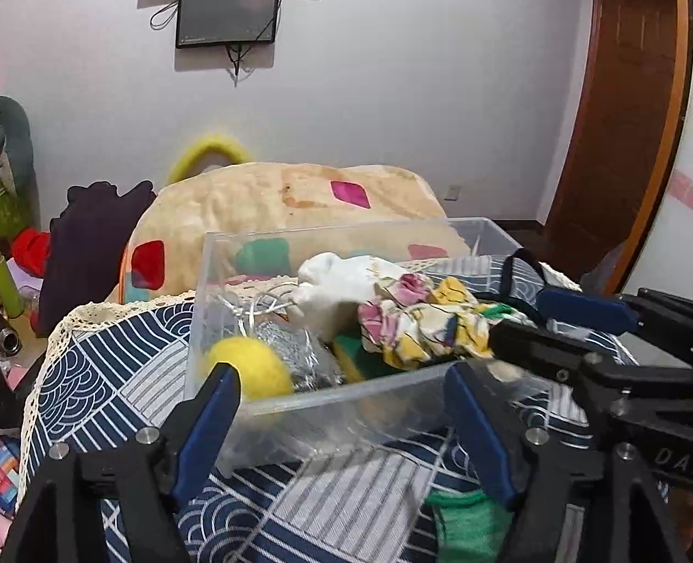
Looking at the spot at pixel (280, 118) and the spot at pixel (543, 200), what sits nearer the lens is the spot at pixel (280, 118).
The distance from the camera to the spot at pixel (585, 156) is 1.6m.
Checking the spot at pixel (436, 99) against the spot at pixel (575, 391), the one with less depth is the spot at pixel (575, 391).
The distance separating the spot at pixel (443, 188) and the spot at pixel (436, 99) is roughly 0.5m.
